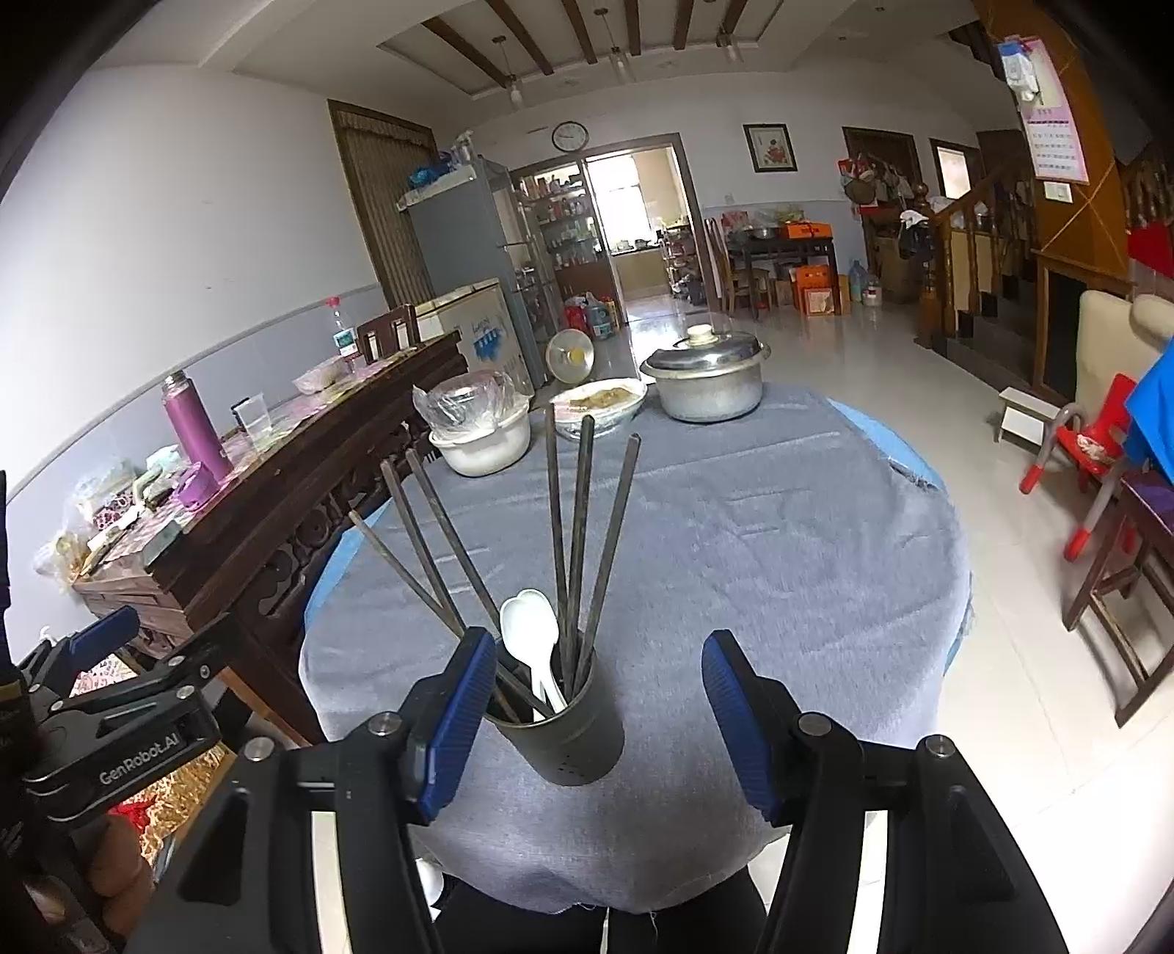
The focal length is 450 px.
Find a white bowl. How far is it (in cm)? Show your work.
Location: (499, 448)
Opposite edges: (445, 459), (528, 425)
Apparent span = √((528 − 445)² + (459 − 425)²) = 90 px
Actual span ≈ 15.4 cm
Depth = focal length × actual span / apparent span = 450 × 15.4 / 90 = 77.0 cm
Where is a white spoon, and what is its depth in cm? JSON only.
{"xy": [527, 614], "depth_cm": 27.4}
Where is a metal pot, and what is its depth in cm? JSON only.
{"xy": [711, 376], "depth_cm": 64.2}
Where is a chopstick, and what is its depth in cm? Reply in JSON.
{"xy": [560, 581], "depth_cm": 26.8}
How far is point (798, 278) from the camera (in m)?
3.485
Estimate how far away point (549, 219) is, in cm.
406.2
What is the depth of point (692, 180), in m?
3.625
